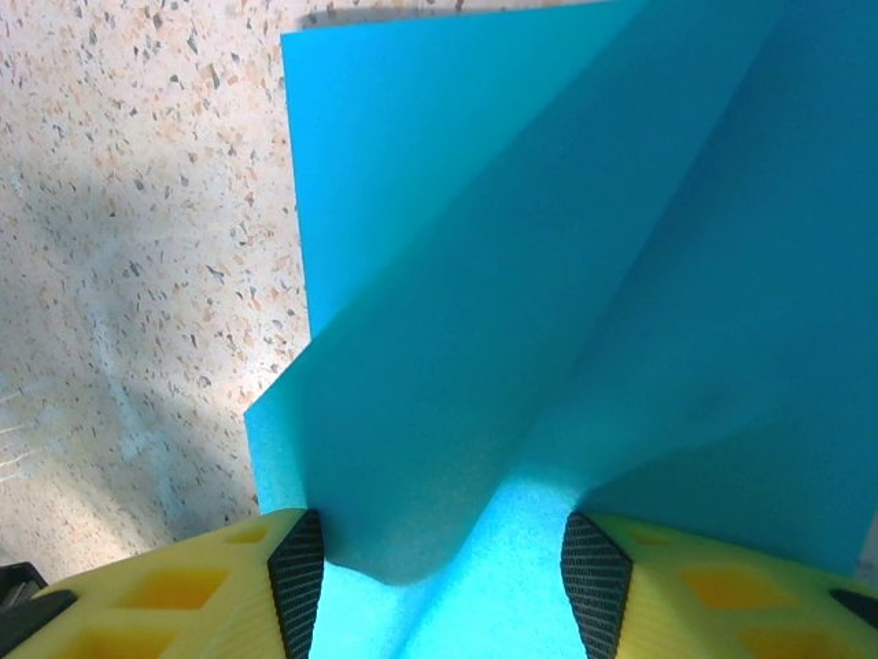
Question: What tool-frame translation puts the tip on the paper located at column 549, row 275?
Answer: right by 1.4 cm; up by 4.6 cm; forward by 0.5 cm

